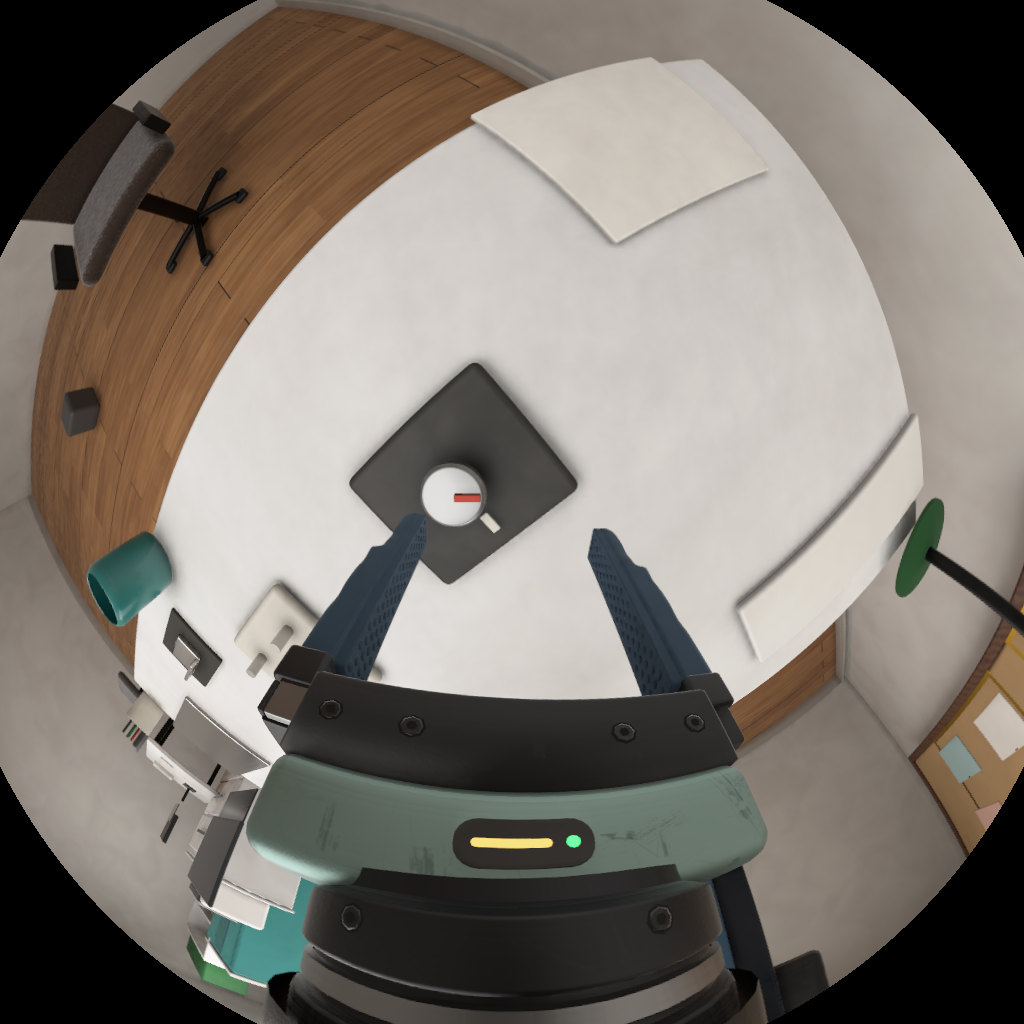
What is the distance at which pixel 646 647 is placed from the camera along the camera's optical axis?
0.09m

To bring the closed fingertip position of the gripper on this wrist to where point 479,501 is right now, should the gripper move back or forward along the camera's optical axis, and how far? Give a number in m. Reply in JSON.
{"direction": "forward", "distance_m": 0.088}

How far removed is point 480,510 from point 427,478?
47 mm

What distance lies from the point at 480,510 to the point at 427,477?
4.8 cm

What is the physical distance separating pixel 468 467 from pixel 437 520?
0.05 m

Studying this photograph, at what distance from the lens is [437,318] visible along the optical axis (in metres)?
0.25

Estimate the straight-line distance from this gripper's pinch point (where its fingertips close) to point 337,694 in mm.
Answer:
122

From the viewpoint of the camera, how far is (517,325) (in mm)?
254

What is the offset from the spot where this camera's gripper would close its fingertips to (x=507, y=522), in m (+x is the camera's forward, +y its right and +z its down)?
(0.132, -0.003, -0.003)

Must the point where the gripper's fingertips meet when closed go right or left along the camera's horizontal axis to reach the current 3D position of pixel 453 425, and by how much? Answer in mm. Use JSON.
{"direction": "left", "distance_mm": 46}

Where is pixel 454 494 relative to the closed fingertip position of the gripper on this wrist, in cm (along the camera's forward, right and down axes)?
(8.7, -4.2, -2.5)

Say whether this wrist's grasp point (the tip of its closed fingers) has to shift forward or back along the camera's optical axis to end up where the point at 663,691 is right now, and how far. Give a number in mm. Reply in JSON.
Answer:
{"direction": "back", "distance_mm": 91}

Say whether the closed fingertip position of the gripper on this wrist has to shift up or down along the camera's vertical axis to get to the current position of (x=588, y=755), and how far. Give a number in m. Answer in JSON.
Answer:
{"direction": "down", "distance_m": 0.028}

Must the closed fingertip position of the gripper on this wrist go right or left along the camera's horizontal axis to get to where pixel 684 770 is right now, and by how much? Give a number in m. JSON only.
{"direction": "right", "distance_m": 0.030}

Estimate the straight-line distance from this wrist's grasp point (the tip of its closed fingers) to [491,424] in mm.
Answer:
132

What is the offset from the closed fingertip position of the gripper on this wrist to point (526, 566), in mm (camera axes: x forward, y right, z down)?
(165, 16, 41)

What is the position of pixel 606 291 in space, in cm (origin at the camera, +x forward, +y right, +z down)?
(24.2, 8.0, -18.6)

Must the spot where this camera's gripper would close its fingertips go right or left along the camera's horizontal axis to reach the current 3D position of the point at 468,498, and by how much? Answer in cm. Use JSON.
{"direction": "left", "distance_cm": 3.1}

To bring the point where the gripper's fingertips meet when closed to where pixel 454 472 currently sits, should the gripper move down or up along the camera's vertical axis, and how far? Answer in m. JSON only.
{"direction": "up", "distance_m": 0.041}

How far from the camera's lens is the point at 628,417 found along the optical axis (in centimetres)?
28.2
